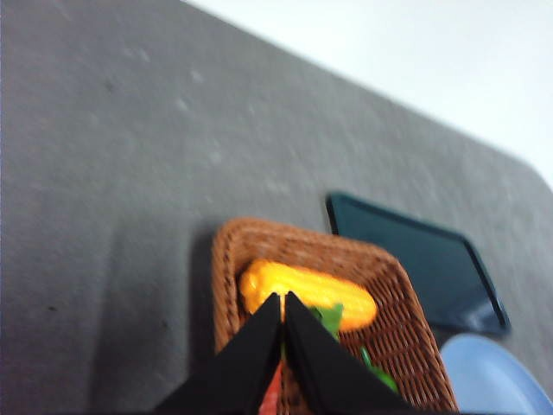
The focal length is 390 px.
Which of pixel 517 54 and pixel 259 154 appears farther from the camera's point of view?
pixel 517 54

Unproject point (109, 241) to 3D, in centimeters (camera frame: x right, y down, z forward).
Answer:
(-14.1, 2.7, 31.2)

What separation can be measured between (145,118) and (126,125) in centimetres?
2.6

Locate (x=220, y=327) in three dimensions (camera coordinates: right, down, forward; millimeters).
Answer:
(-42, 75, 244)

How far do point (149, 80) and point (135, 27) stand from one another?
10.5cm

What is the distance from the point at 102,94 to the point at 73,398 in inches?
11.48

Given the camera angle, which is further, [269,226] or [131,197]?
[131,197]

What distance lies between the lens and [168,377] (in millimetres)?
273

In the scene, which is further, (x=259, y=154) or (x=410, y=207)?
(x=410, y=207)

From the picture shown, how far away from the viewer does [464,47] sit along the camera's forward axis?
78.0cm

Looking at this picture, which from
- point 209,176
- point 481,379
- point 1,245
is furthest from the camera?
point 481,379

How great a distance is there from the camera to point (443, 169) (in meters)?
0.762

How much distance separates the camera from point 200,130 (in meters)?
0.452

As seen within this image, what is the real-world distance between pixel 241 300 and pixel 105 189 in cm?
15.2

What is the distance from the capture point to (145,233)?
13.11 inches

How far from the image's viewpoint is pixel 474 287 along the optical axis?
0.547m

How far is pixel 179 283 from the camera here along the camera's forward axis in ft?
1.053

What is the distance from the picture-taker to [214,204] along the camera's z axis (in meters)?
0.394

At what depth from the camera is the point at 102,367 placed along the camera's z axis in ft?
0.842

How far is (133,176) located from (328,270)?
200mm

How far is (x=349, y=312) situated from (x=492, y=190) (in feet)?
2.088

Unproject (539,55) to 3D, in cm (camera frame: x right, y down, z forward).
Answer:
(52.8, -31.7, 82.4)

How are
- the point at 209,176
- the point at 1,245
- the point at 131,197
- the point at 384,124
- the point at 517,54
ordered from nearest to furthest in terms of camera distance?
1. the point at 1,245
2. the point at 131,197
3. the point at 209,176
4. the point at 384,124
5. the point at 517,54
